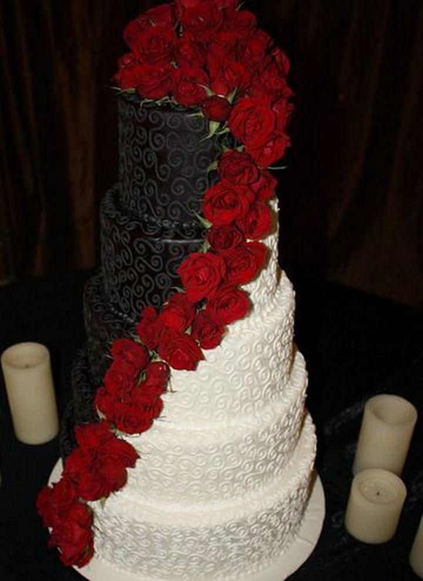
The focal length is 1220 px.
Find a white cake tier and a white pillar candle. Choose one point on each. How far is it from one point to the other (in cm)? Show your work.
White cake tier: at (219, 452), depth ≈ 142.0 cm
White pillar candle: at (385, 433), depth ≈ 166.0 cm
Offset in the image plane ≈ 22.7 cm
Depth offset = 166.0 - 142.0 = 24.0 cm
Total distance = √(offset in the image plane² + depth offset²) = √(22.7² + 24.0²) = 33.0 cm
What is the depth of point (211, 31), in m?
1.31
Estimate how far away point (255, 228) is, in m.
1.33
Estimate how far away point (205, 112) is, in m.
1.30
